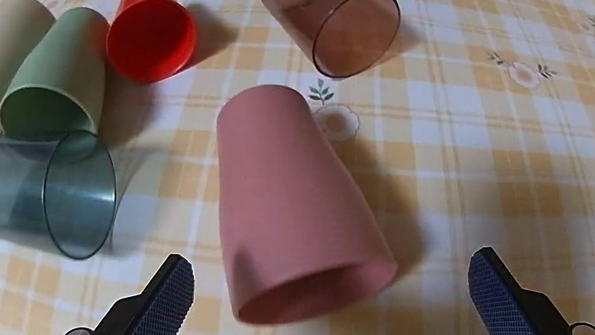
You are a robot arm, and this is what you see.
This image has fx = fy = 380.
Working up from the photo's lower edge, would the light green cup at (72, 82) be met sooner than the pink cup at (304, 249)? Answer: no
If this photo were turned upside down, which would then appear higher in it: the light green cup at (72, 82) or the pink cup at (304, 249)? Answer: the pink cup
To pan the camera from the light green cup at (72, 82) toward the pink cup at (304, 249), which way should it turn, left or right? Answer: right
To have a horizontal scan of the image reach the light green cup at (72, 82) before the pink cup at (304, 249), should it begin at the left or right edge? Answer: left
